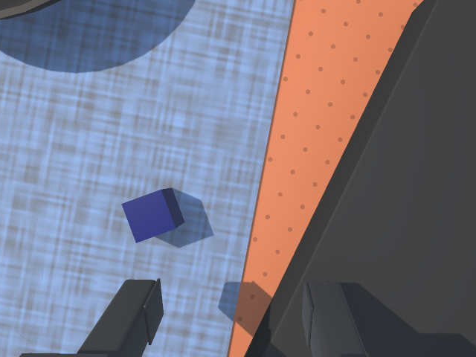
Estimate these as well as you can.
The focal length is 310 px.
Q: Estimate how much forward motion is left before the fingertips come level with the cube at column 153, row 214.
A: The forward offset of the cube at column 153, row 214 from the gripper's fingertips along the gripper's axis is 0.029 m.
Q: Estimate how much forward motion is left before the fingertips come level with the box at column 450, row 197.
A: The forward offset of the box at column 450, row 197 from the gripper's fingertips along the gripper's axis is 0.024 m.
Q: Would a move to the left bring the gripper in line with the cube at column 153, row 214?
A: Yes.
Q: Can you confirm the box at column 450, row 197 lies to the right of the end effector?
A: Yes.
